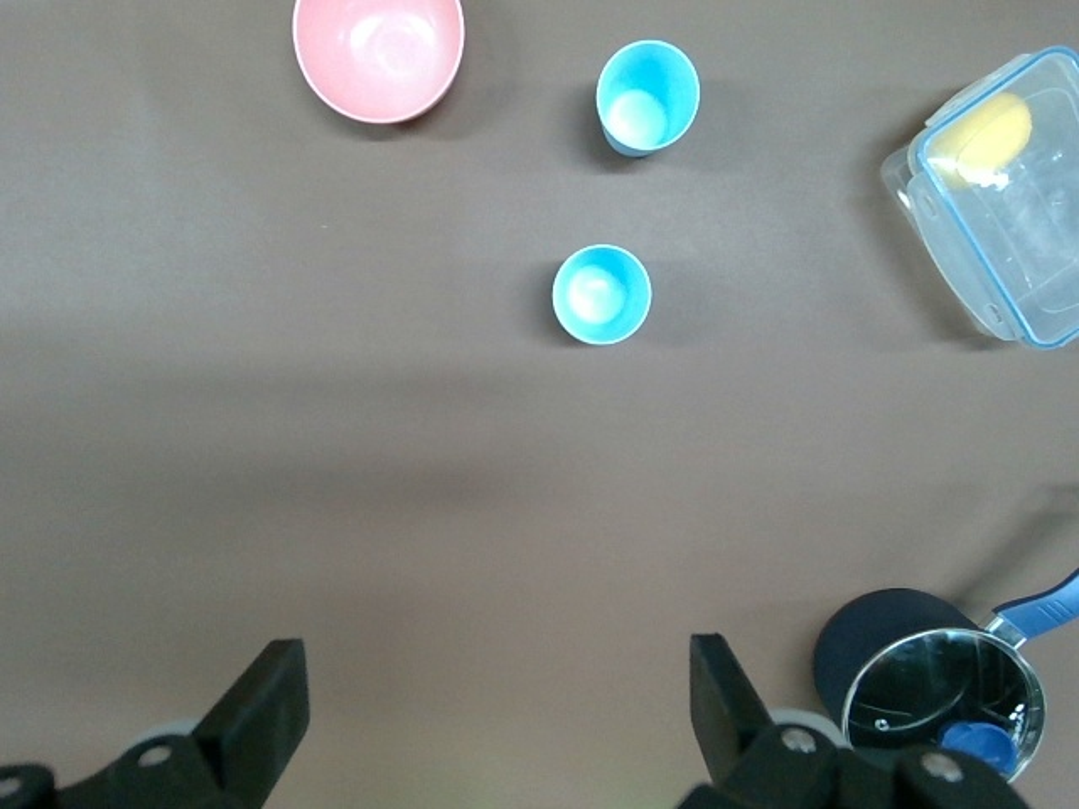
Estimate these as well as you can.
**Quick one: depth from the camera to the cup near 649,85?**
About 54.4 cm

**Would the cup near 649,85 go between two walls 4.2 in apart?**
Yes

